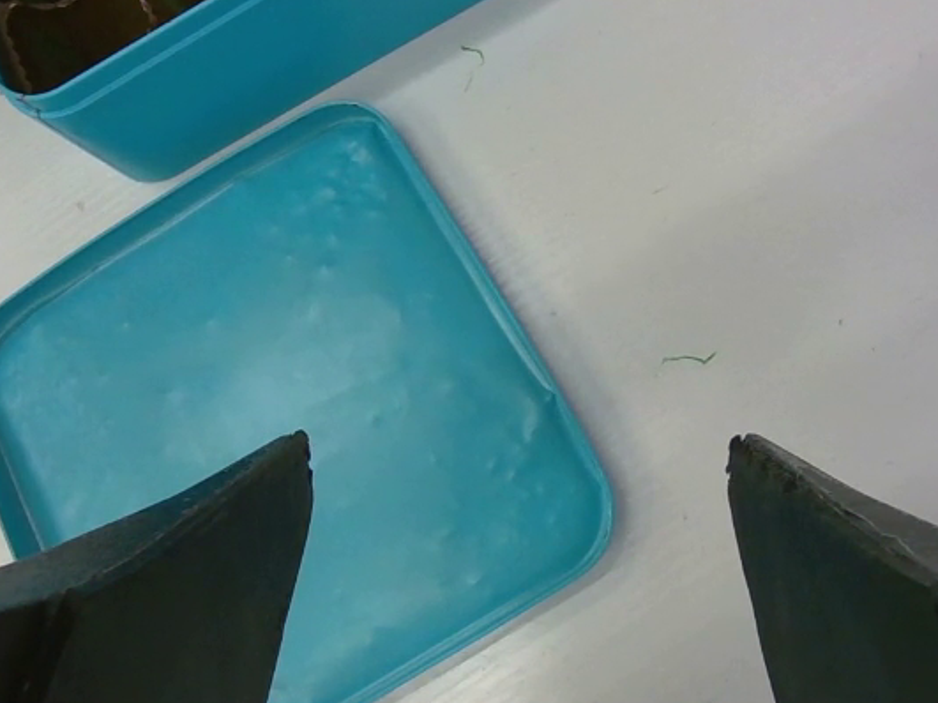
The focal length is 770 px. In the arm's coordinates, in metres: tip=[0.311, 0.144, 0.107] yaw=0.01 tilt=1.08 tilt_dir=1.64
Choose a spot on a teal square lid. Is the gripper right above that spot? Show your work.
Teal square lid: pixel (281, 308)
Spot straight below the gripper: (554, 473)
Error right in the image: about -0.095 m
Error up in the image: about 0.058 m
Image right, in the arm's axes = (cos(yaw), sin(yaw)) = (cos(0.01), sin(0.01)) = (1.000, 0.010)
Image up, in the arm's axes = (-sin(yaw), cos(yaw)) = (-0.010, 1.000)
Move = error right * image right + error up * image up = -0.095 * (1.000, 0.010) + 0.058 * (-0.010, 1.000) = (-0.096, 0.057) m
New position = tip + move = (0.311, 0.144) + (-0.096, 0.057) = (0.215, 0.201) m
Distance to move = sqrt((-0.096)^2 + 0.057^2) = 0.112 m
Lined up (within 0.02 m)? 0.112 >= 0.02, so no
